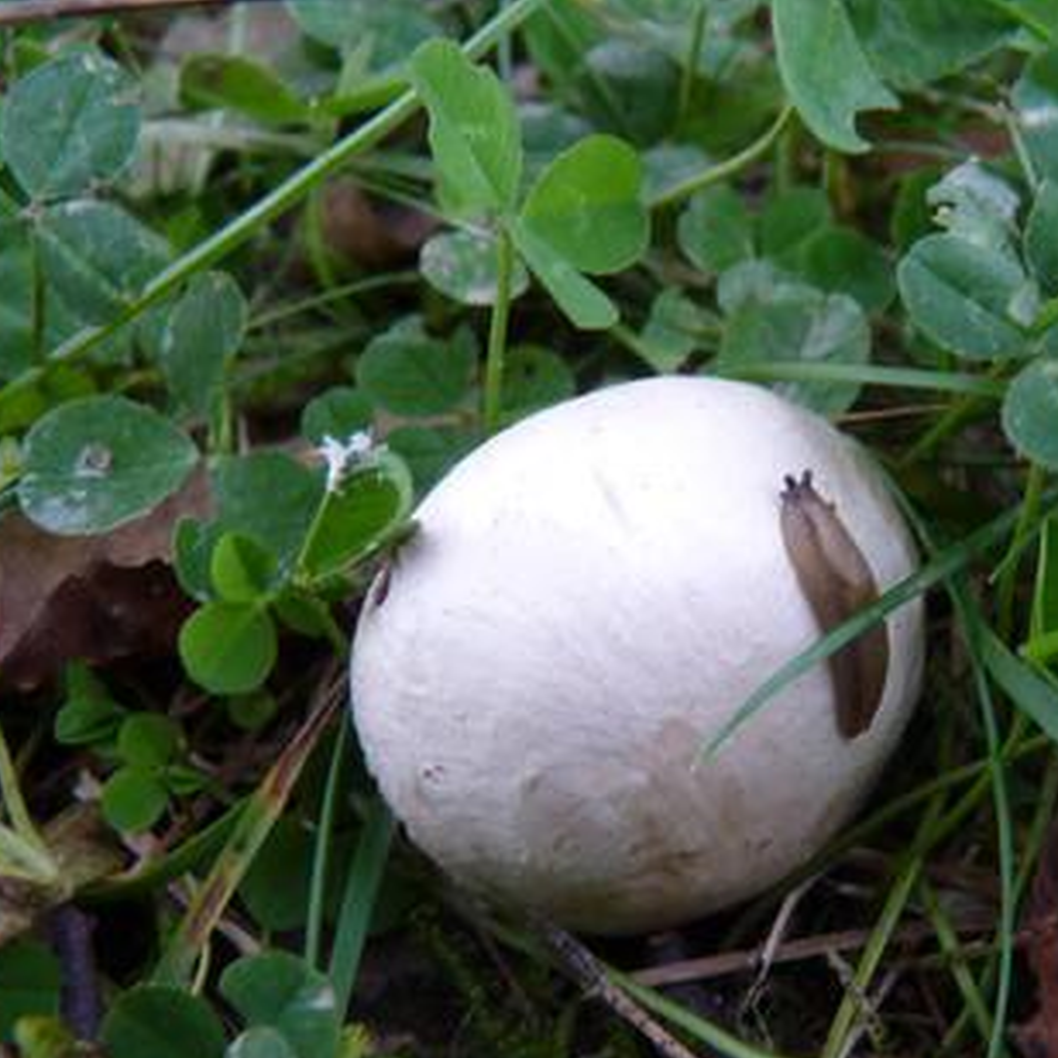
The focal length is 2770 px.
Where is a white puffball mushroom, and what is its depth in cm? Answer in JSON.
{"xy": [626, 654], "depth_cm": 24.5}
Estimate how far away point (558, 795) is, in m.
0.247
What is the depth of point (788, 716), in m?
0.248
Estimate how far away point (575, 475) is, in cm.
25.0
